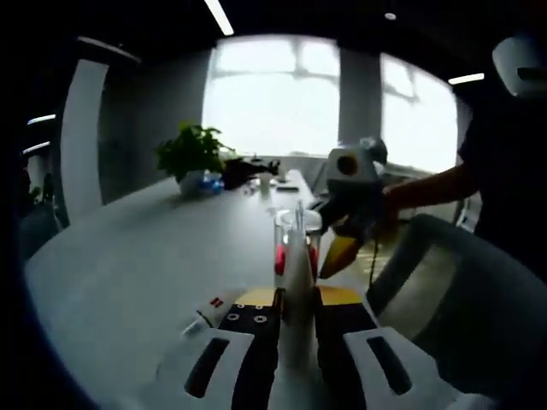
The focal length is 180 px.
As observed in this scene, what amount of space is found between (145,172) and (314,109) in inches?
94.53

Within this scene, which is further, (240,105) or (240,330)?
(240,105)

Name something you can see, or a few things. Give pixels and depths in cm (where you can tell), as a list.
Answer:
- white tube [297, 282]: 9.3 cm
- chair [461, 290]
- small tube [208, 314]: 18.6 cm

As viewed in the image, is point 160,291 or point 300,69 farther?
point 300,69

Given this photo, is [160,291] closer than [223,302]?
No

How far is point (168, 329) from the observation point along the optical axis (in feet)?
0.554

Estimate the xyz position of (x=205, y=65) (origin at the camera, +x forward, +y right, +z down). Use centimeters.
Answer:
(154.0, -109.0, -182.6)

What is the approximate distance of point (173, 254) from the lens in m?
0.343

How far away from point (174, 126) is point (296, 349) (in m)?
2.494

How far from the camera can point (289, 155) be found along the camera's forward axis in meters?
2.008

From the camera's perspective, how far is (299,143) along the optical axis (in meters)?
2.054

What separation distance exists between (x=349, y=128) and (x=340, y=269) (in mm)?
2235

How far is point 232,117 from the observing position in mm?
1887

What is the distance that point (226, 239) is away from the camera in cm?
43.3

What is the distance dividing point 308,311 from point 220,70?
255.9 cm

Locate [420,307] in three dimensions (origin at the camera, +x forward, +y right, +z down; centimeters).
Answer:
(102.4, 103.5, 77.9)

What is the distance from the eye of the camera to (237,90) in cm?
177.7

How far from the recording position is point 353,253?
0.166 metres
